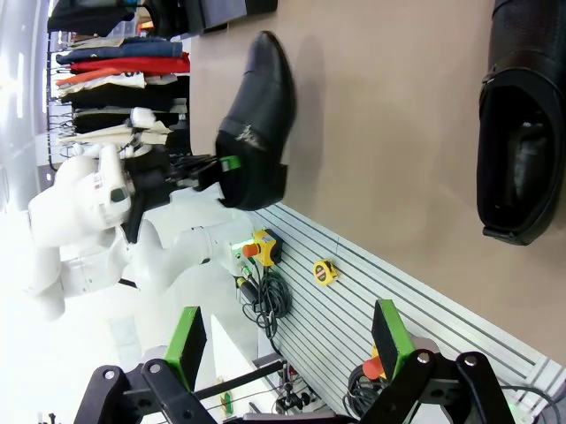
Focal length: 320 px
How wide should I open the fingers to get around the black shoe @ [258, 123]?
about 3.9 in

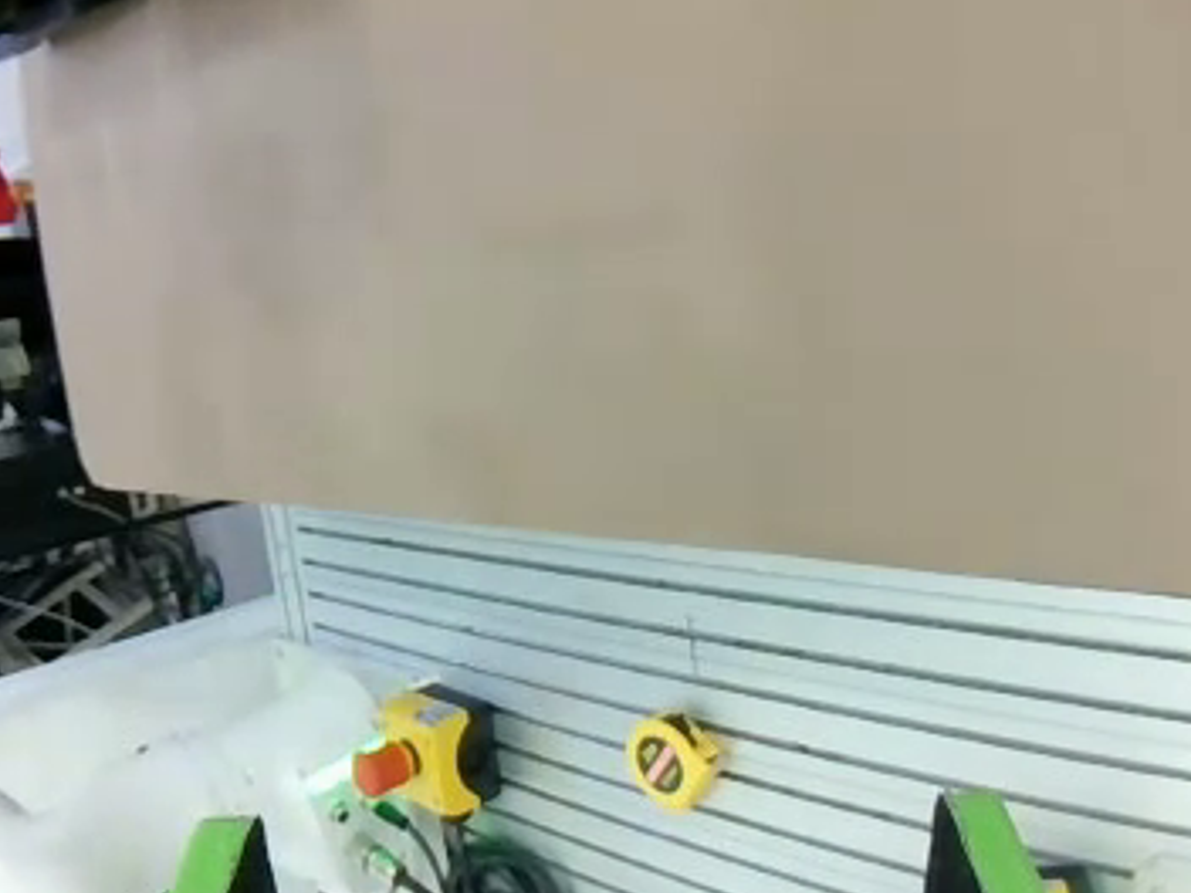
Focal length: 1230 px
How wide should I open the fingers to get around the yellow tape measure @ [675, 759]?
about 2.4 in

